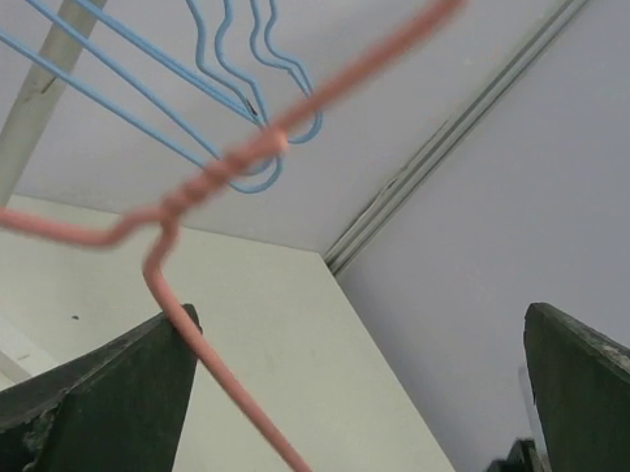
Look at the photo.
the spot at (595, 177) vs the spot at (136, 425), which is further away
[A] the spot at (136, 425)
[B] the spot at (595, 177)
[B]
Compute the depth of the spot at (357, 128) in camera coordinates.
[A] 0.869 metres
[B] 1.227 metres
[A]
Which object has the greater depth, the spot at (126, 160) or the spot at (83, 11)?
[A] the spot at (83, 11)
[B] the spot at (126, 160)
[B]
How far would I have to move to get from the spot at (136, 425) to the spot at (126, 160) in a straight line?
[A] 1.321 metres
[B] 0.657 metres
[B]
